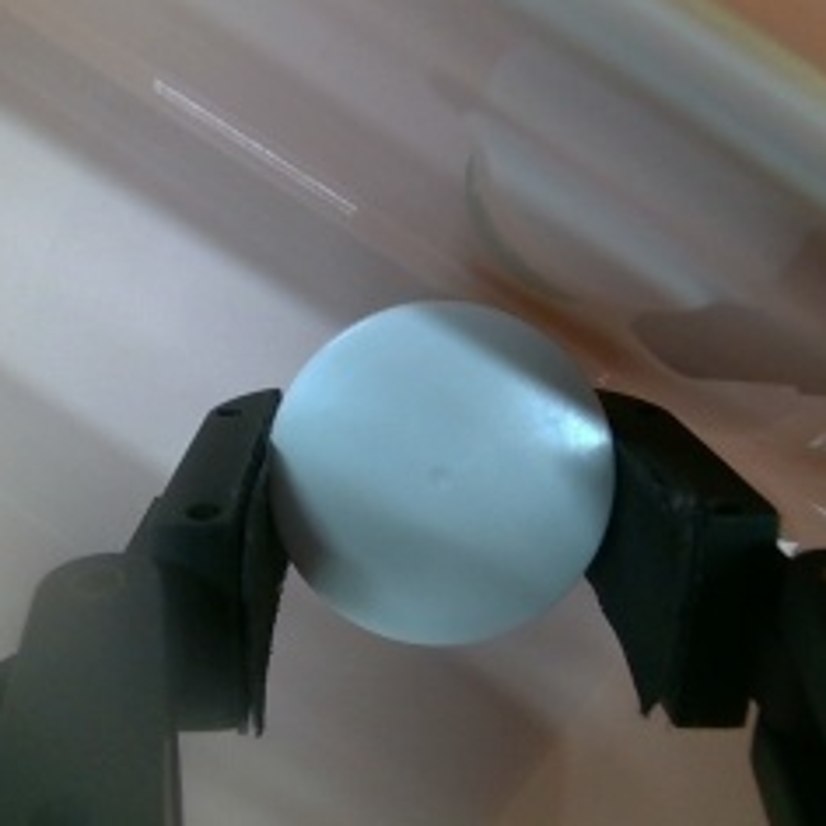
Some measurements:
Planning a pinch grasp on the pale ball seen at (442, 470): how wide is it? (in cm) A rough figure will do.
4 cm

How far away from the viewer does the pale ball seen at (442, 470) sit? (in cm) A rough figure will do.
9 cm

